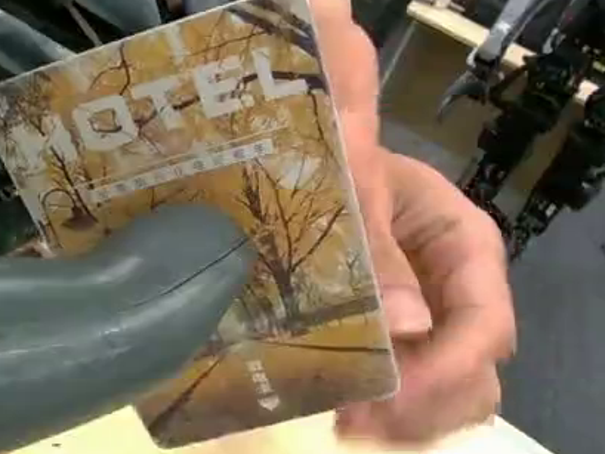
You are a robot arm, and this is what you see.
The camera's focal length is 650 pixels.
real distance pixel <573, 64> to pixel <583, 17> ... 0.4 feet.
less depth (pixel <286, 436> vs pixel <568, 132>) ... Pixel <286, 436>.
more remote of pixel <573, 64> and pixel <289, 3> ... Pixel <573, 64>.
pixel <527, 90> depth ... 6.8 feet.
depth margin pixel <500, 166> over pixel <583, 17> ... 1.0 feet.
Euclidean distance pixel <500, 166> to pixel <568, 132> ... 0.8 feet.
measured distance pixel <289, 3> to pixel <286, 436> ... 1.0 feet.
